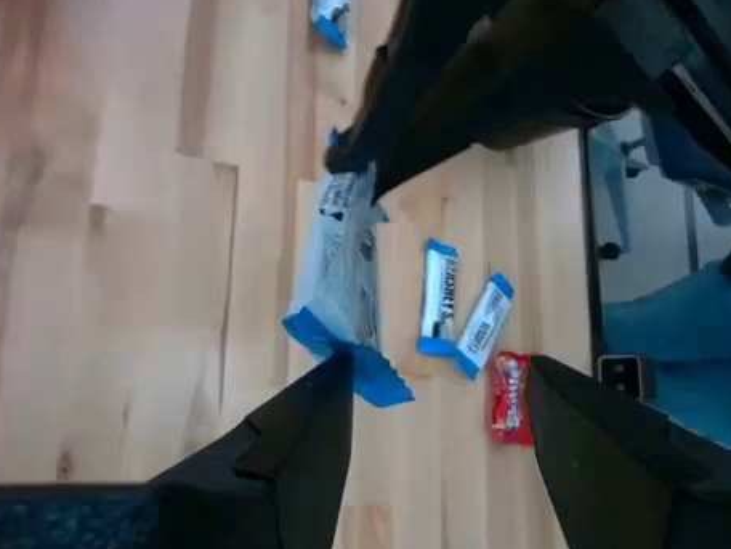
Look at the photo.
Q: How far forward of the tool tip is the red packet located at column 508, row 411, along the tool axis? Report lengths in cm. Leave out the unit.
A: 27.9
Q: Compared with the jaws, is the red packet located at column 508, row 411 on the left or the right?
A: right
